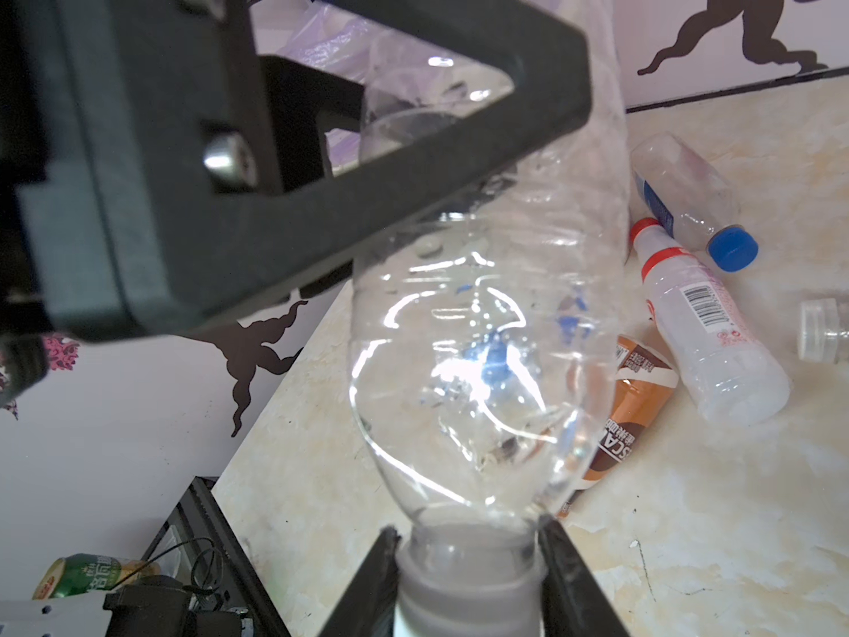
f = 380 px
What planar nudge makes the fingers point straight at the blue-capped bottle @ (x=688, y=195)?
1) 7.9 inches right, 1.2 inches up
2) 7.9 inches left, 1.2 inches down
3) 7.9 inches right, 1.2 inches down
4) 7.9 inches left, 1.2 inches up
1)
What forward advance puts the fingertips level with the red-capped white bottle @ (x=737, y=383)?
1) 1.9 inches
2) 5.5 inches
3) 2.7 inches
4) 3.9 inches
2)
Along the line the hand is pointing, how far ahead of the fingertips does the blue-capped bottle @ (x=688, y=195) lie?
1) 6.3 inches
2) 11.5 inches
2)
